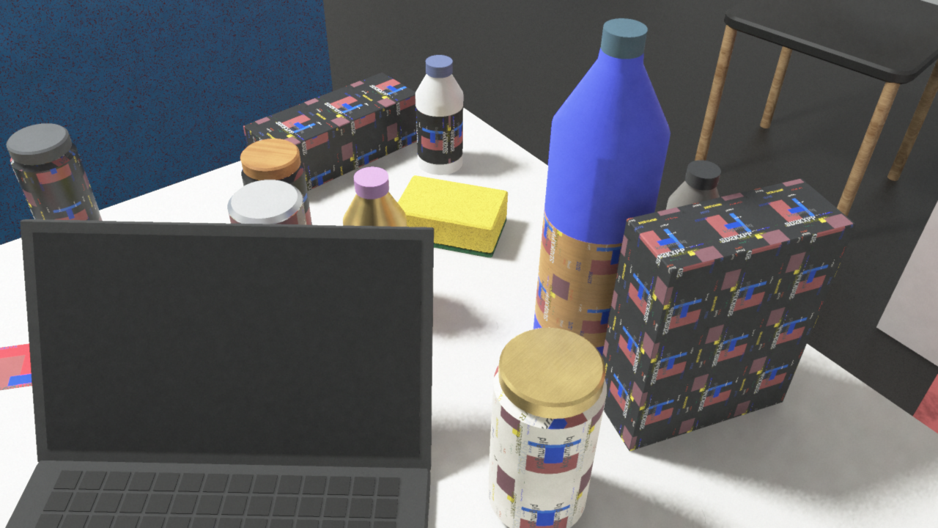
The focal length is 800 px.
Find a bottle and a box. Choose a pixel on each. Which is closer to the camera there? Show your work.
Bottle: pixel (440, 119), depth ~ 91.0 cm
Box: pixel (717, 307), depth ~ 57.7 cm
Comparison: 57.7 < 91.0
Closer: box
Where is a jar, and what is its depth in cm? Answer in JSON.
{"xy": [51, 174], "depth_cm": 77.4}
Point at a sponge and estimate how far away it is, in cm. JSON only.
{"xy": [456, 213], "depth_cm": 83.6}
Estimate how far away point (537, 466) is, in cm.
53.9
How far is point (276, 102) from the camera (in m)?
1.37
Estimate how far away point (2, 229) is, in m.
1.20
